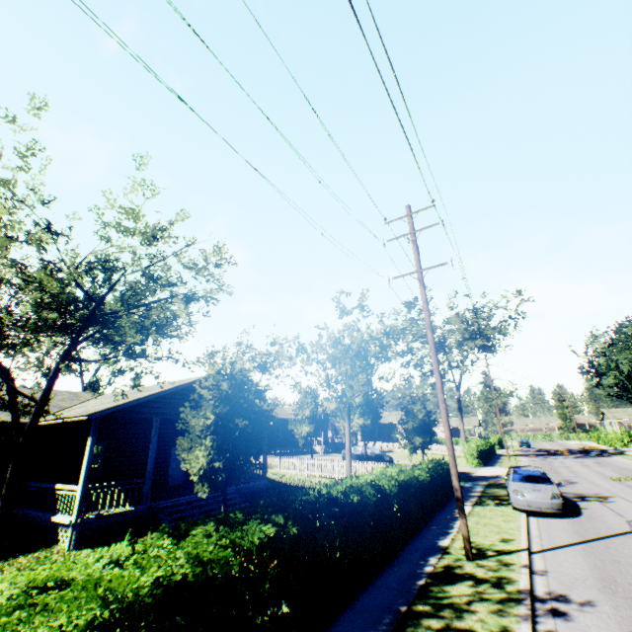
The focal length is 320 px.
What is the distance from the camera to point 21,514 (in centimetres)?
1309

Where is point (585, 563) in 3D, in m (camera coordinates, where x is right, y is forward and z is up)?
(7.13, 8.38, -6.56)

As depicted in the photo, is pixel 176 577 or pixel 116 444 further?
pixel 116 444

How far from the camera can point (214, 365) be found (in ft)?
42.0

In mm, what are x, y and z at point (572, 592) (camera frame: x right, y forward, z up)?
(5645, 6961, -6080)

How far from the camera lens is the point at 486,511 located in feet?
45.1

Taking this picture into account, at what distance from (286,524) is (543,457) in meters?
44.9

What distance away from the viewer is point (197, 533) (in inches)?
184

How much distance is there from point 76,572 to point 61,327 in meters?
4.65

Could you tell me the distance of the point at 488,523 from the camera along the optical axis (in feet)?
38.9

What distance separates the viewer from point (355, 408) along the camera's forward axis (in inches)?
944

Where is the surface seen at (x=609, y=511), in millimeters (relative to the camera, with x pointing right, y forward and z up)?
(12391, 13328, -8226)

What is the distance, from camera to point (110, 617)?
3.31 m

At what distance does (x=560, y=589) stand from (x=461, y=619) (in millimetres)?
3069

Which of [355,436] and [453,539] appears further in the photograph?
[355,436]

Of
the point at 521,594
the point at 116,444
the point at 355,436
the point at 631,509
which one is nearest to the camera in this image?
the point at 521,594

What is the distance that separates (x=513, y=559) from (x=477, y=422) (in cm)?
8127

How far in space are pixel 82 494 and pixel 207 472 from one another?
15.9 ft

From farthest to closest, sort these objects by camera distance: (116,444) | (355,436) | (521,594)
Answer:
1. (355,436)
2. (116,444)
3. (521,594)

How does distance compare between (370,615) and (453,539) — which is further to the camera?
(453,539)

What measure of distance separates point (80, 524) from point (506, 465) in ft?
112

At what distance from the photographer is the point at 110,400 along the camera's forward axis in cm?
1516

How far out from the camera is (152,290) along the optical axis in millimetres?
7375
